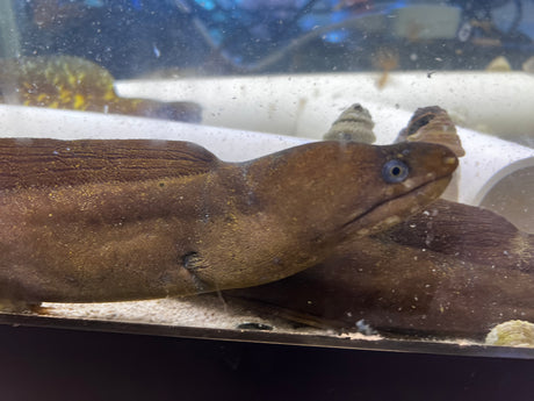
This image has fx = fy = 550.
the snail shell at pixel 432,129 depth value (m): 0.263
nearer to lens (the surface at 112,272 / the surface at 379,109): surface at 112,272
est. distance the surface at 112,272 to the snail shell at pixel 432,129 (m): 0.163
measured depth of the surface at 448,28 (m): 0.257
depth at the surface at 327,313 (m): 0.257
